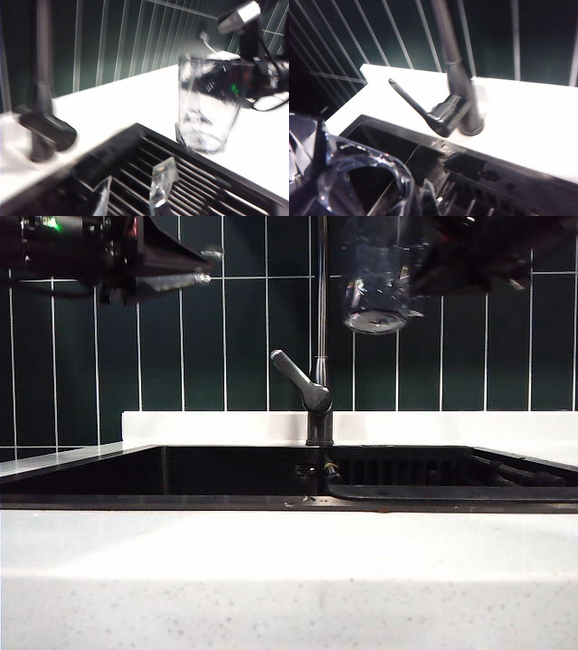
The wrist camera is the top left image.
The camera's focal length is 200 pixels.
State the lateral offset of the slatted rack seen at (190, 189) with respect to the gripper tips. Give it in m. Format: JSON Count right as positive.
=> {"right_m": 0.100}
The slatted rack seen at (190, 189) — depth? Give it in m. Format: JSON
=> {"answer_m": 0.464}
